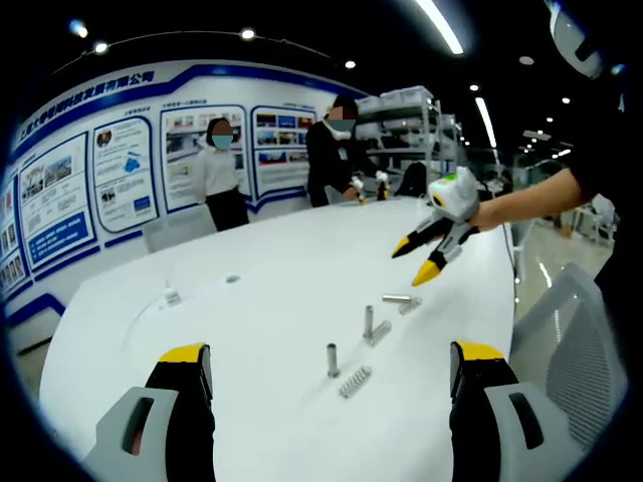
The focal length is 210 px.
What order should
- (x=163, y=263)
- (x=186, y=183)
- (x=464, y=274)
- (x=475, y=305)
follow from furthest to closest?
(x=186, y=183)
(x=163, y=263)
(x=464, y=274)
(x=475, y=305)

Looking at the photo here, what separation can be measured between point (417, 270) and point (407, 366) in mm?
305

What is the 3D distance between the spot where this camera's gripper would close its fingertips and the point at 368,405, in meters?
0.161

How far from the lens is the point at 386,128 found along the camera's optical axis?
3315mm

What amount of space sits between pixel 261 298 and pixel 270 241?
0.400m

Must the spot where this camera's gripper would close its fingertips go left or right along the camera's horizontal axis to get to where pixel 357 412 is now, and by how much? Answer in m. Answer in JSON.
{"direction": "right", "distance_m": 0.031}

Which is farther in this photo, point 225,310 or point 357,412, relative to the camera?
point 225,310

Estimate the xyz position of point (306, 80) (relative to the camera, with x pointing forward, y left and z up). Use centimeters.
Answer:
(226.2, 28.2, 226.4)

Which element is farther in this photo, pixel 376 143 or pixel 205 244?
pixel 376 143

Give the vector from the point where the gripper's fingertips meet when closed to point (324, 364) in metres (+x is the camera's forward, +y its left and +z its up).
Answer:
(0.153, 0.008, -0.108)

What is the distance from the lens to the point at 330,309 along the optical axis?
1.278 ft

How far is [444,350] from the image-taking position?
25.8 centimetres

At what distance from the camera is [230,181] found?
1565mm

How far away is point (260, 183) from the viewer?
2.275 m

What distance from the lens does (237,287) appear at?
479mm

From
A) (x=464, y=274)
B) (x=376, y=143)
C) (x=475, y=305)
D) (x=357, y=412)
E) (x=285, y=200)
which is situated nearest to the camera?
(x=357, y=412)

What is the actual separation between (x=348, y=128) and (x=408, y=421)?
5.175 ft

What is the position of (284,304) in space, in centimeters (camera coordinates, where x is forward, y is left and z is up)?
(41.1, 8.6, -11.8)

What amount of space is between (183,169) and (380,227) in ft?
6.203

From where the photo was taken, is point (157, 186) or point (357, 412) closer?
point (357, 412)

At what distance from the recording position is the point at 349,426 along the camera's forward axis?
17.3cm

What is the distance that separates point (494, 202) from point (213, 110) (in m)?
2.396

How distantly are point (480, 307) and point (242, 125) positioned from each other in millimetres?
2474

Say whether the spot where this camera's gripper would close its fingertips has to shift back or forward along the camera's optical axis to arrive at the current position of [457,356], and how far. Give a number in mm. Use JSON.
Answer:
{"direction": "back", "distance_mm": 39}

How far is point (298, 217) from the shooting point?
118.4cm

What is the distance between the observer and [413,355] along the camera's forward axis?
0.861ft

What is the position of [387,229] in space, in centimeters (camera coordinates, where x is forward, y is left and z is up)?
(85.5, -24.7, 6.9)
